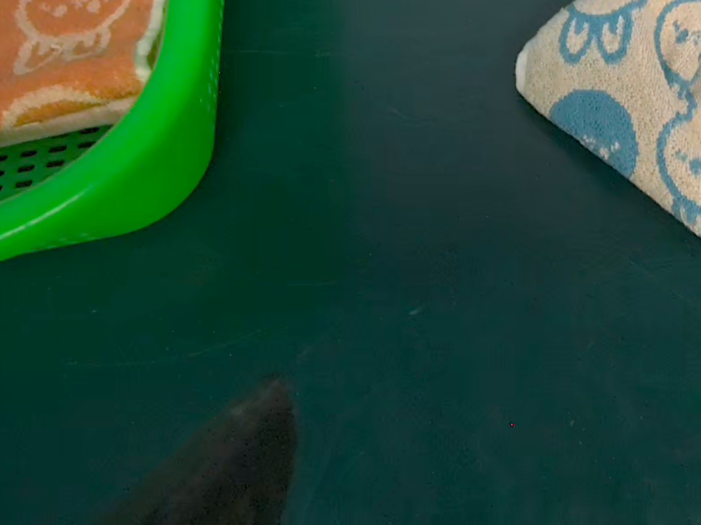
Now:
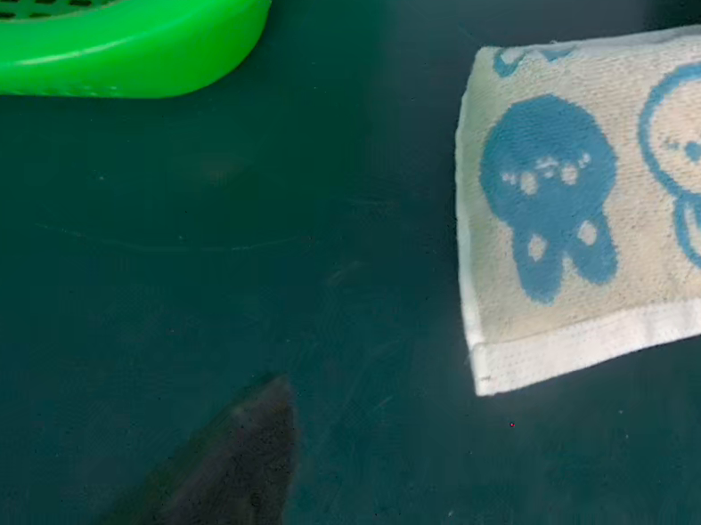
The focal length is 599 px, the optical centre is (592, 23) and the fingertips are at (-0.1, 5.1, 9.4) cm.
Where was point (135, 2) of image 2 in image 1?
[92, 153]
